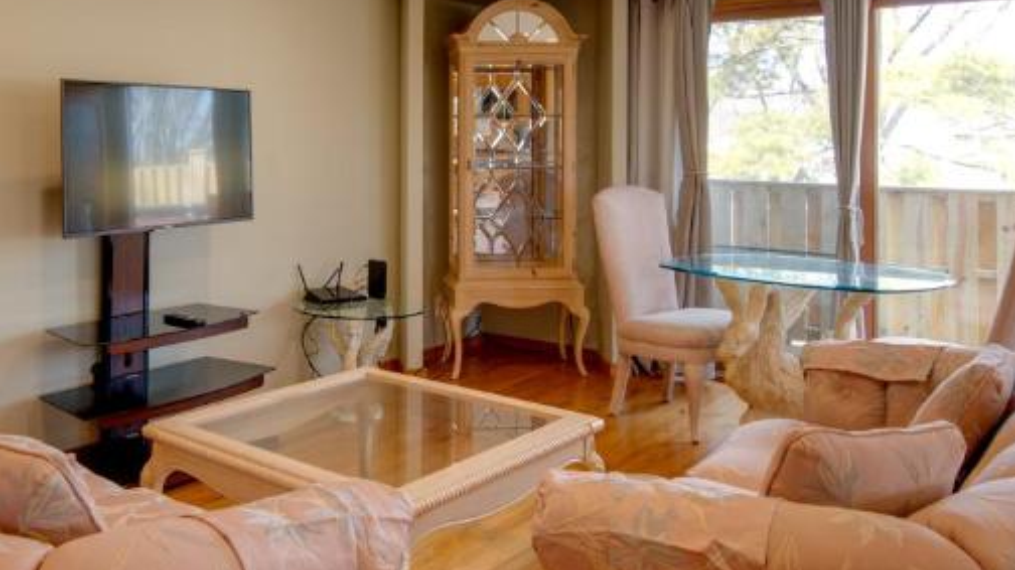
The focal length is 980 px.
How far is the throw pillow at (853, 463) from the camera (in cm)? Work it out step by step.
Endpoints: (769, 472), (963, 467)
Physical span ≈ 32.3 cm
Span in pixels = √((963 − 769)² + (472 − 467)²) = 194 px
Depth = focal length × physical span ÷ span in pixels = 980 × 32.3 ÷ 194 = 163.2 cm
